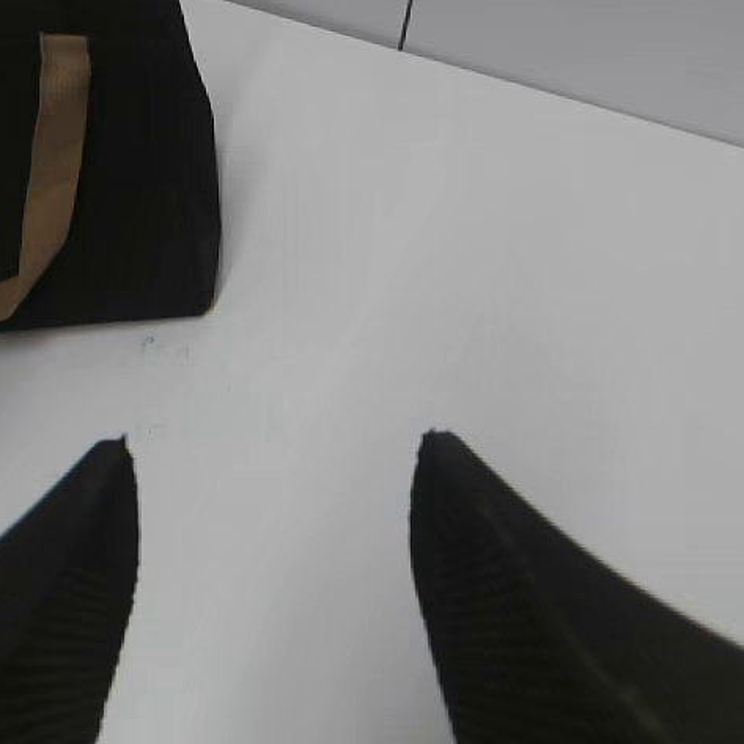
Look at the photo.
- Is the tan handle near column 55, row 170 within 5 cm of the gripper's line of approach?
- No
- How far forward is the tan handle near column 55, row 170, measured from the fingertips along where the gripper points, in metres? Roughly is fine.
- Approximately 0.32 m
